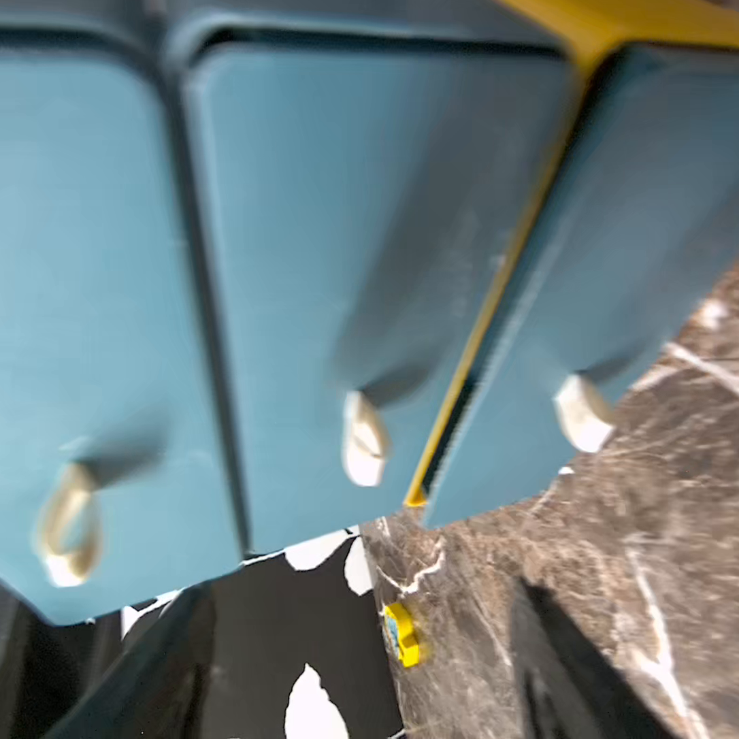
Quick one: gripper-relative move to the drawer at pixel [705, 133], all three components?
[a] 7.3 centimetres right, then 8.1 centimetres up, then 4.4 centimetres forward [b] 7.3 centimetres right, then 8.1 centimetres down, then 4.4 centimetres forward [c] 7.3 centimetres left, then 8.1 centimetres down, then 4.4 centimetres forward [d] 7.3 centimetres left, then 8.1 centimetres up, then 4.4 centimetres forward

a

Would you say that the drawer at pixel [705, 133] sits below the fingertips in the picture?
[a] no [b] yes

a

